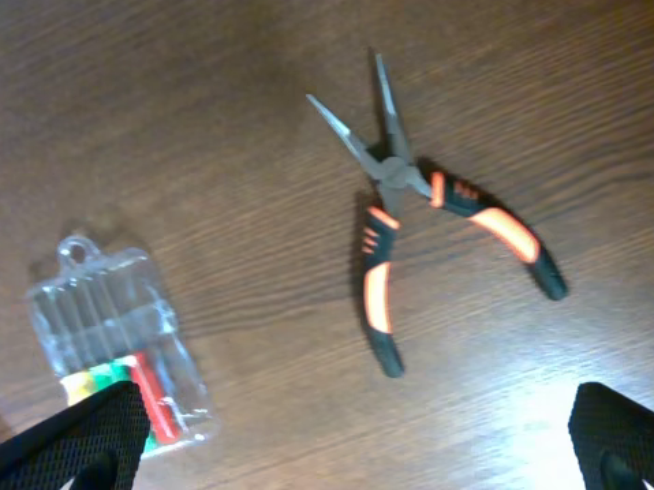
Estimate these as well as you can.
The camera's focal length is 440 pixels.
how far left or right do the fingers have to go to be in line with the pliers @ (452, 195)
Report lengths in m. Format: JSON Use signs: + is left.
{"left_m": -0.047}

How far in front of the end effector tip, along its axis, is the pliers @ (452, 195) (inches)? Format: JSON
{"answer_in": 5.5}

